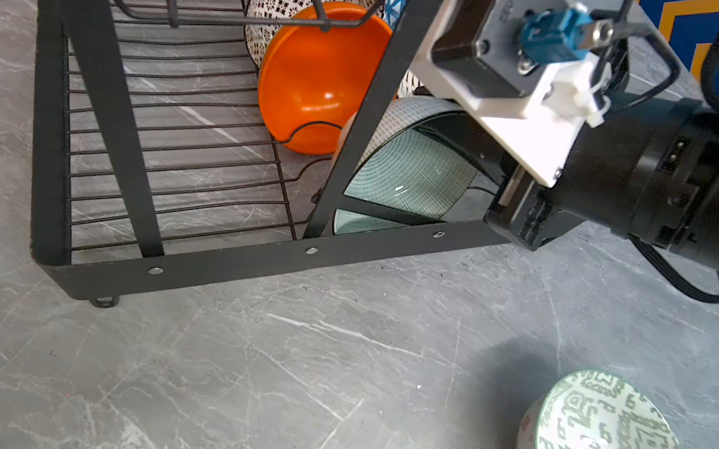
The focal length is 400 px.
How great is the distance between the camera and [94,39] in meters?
0.11

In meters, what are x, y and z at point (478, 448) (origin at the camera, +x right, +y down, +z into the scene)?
(0.086, 0.156, 0.301)

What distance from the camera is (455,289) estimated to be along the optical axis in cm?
35.4

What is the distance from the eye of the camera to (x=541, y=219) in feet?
0.77

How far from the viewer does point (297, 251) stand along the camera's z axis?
0.879 feet

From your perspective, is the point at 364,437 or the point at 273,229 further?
the point at 273,229

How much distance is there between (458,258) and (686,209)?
19.4cm

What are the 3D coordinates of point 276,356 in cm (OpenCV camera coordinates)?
(-6.1, 8.9, 27.9)

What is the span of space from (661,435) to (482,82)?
280 mm

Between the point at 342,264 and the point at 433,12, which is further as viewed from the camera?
the point at 342,264

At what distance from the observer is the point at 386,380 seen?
299 millimetres

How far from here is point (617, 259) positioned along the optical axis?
17.07 inches

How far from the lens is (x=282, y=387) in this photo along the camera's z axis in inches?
10.68

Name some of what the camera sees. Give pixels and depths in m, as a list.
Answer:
- dish rack [251,262]: 0.262 m

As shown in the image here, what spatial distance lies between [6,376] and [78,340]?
0.04 meters

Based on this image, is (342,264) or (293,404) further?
(342,264)

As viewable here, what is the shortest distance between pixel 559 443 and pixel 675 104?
0.24 metres

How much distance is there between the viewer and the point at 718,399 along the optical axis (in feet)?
1.30
